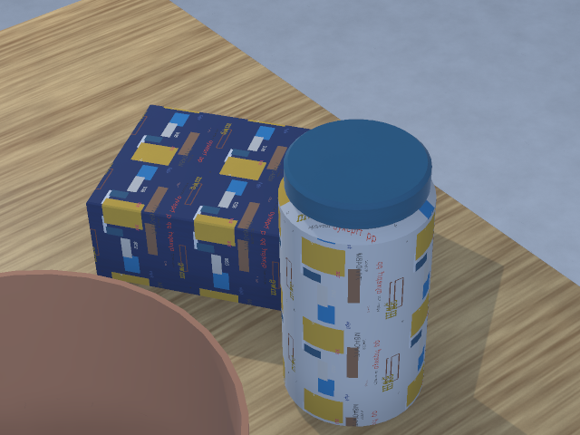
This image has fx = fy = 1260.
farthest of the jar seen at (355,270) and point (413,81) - Point (413,81).
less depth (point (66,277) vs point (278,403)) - Point (66,277).
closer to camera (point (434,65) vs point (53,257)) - Point (53,257).
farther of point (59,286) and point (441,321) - Point (441,321).
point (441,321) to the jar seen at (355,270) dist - 150 millimetres.
